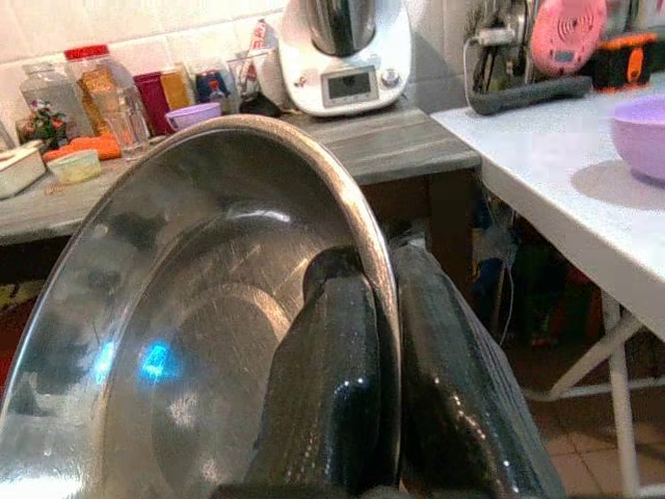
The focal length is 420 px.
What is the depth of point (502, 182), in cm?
51.6
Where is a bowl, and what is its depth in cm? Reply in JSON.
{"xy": [181, 119], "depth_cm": 97.1}
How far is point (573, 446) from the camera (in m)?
0.898
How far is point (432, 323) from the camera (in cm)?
6.8
